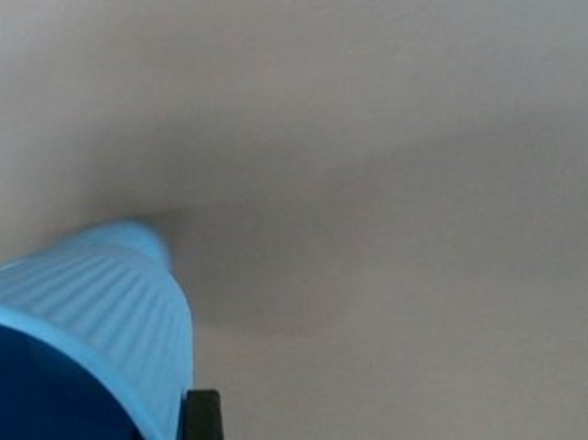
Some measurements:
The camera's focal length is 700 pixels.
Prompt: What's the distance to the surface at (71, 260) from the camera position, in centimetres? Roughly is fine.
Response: Approx. 19 centimetres.

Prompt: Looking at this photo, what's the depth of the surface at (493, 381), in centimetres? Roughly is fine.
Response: Approx. 41 centimetres.

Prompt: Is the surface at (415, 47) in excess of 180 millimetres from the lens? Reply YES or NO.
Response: YES.

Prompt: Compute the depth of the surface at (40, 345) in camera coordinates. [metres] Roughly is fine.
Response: Approx. 0.22 metres.

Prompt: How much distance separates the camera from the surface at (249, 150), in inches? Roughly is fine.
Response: Approx. 15 inches.

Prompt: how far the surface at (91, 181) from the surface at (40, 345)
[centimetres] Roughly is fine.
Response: Approx. 20 centimetres.

